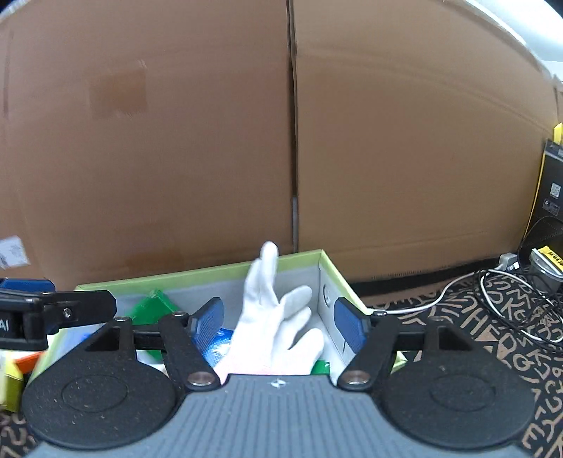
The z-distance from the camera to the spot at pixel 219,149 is 25.6cm.
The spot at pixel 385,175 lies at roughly 30.4cm from the camera.
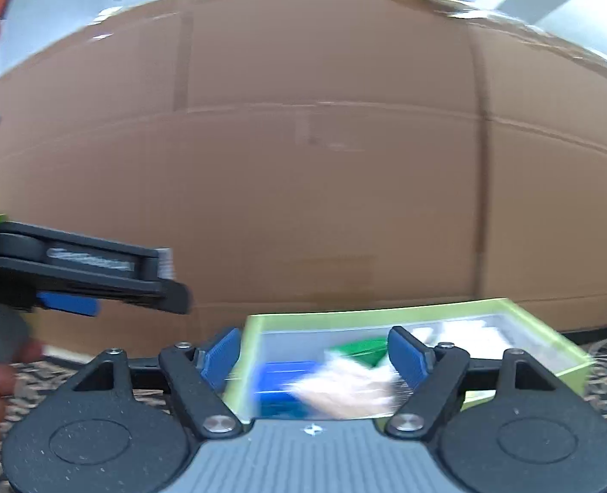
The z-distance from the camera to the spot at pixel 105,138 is 32.5cm.
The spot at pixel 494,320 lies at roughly 31.5cm from the camera.
